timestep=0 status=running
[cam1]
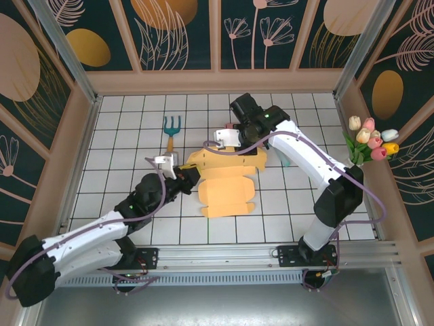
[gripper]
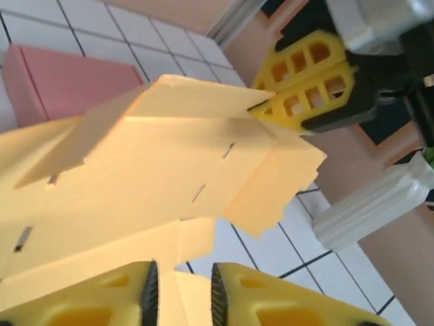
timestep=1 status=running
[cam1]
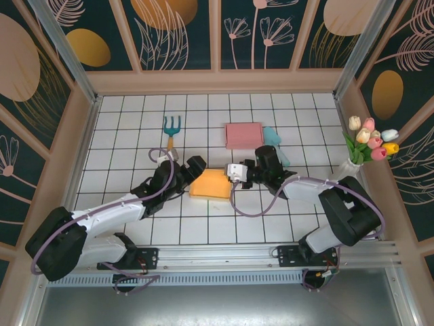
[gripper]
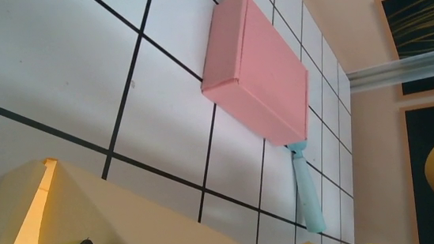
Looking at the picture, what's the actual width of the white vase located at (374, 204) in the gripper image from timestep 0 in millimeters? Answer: ~57 millimetres
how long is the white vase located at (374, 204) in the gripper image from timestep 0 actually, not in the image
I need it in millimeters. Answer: ~182 millimetres
